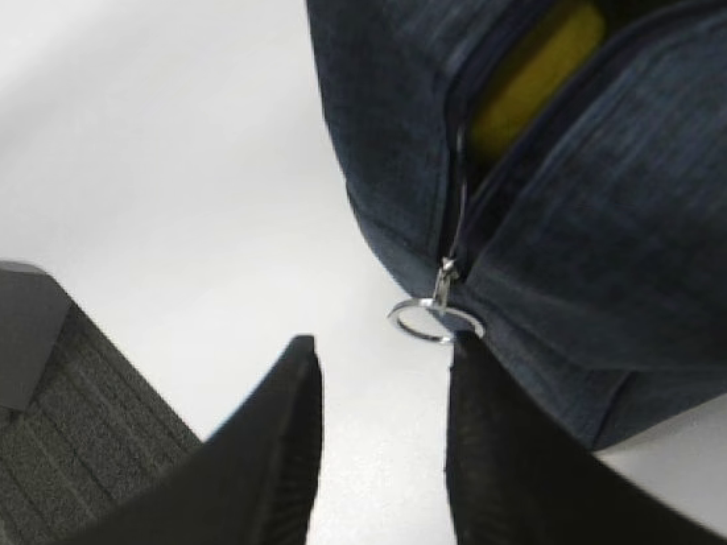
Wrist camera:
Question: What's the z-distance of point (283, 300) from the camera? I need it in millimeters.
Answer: Around 299 mm.

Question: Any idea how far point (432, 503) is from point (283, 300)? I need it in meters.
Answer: Around 0.111 m.

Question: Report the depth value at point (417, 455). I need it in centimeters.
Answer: Around 25.1 cm.

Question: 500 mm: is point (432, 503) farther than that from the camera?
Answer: Nope.

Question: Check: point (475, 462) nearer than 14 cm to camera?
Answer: Yep.

